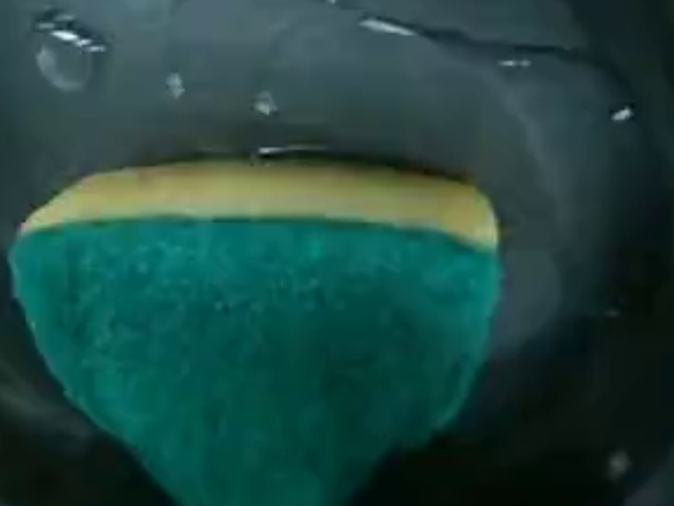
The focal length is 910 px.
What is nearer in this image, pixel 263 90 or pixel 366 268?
pixel 366 268

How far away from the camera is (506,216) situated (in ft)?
0.482

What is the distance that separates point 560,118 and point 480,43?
0.66 inches

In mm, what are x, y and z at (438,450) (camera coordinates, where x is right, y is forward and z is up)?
(15, 133, -28)

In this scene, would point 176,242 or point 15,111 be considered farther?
point 15,111

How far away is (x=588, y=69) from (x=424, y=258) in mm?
39

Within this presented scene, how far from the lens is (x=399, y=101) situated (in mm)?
141

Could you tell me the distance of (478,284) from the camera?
0.125 m

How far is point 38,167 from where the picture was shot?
160mm

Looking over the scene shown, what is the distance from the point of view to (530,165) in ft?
0.463

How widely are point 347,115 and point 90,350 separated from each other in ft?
0.174

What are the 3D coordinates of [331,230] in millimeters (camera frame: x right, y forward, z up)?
(-1, 122, 3)

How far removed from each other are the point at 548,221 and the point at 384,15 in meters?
0.042

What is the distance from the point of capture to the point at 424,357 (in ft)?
0.411

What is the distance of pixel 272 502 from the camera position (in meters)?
0.129

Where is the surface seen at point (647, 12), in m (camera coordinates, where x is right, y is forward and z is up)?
(0.041, 0.118, 0.032)

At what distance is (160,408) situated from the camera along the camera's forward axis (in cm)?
12.6

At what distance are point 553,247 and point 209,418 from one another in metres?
0.062

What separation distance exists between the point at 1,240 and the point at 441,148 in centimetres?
8.5

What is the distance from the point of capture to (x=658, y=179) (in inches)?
5.35
